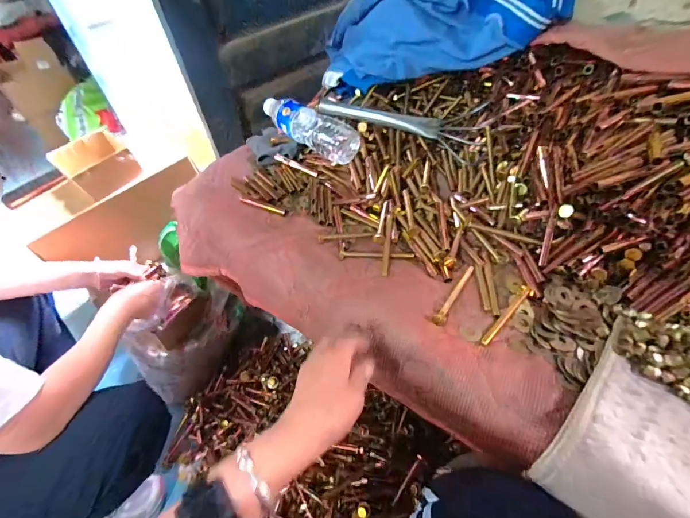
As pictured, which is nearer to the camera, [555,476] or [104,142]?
[555,476]

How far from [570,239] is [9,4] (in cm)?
224.8

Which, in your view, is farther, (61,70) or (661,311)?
(61,70)

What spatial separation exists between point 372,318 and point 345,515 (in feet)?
1.438

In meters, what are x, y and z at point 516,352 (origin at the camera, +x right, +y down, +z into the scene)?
(0.190, 0.104, 0.367)

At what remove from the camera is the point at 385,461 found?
0.654 m

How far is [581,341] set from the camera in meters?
0.369

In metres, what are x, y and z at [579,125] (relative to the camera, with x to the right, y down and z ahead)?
(0.325, -0.185, 0.458)

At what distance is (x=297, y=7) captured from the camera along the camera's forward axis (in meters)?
0.733

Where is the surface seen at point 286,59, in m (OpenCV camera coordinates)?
(-0.138, -0.469, 0.777)

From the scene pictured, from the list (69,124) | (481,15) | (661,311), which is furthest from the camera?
(69,124)

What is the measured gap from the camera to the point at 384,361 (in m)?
0.407

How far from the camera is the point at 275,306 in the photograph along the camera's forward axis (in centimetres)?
52.4

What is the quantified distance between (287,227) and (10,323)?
577mm

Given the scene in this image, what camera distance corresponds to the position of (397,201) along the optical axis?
52.3 centimetres

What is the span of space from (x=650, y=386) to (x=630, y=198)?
0.209 metres

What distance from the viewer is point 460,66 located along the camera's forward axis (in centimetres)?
55.5

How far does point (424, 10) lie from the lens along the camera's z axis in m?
0.562

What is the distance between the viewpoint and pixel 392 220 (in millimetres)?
490

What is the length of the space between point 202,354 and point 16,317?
34.7 cm

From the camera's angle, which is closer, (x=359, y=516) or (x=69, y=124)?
(x=359, y=516)

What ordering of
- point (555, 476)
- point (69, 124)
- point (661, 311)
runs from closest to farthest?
point (555, 476) < point (661, 311) < point (69, 124)

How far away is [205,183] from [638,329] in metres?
0.676
